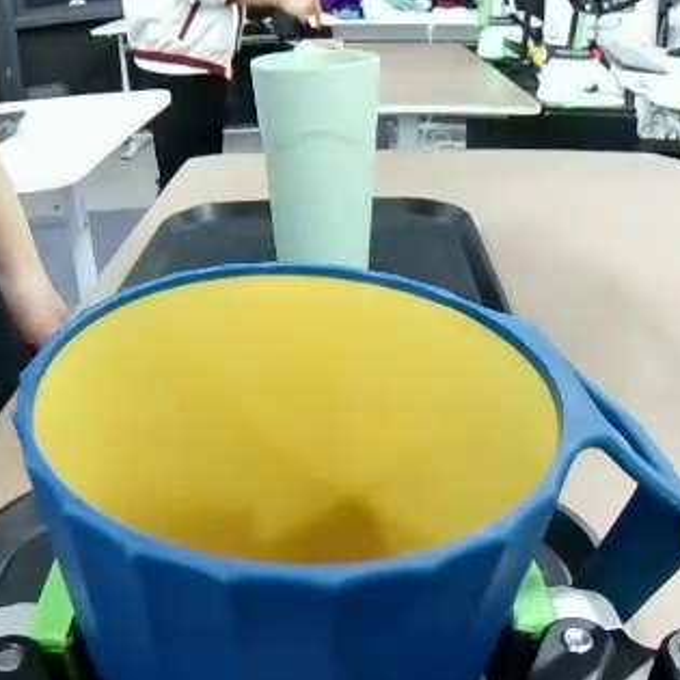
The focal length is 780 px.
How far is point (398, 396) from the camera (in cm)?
13.3
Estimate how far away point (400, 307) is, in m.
0.128
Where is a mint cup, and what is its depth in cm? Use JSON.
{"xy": [316, 93], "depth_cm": 48.3}
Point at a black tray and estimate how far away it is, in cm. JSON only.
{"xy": [426, 242], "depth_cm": 61.8}
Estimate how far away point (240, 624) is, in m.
0.074
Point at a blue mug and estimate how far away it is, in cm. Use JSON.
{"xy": [296, 469], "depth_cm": 14.4}
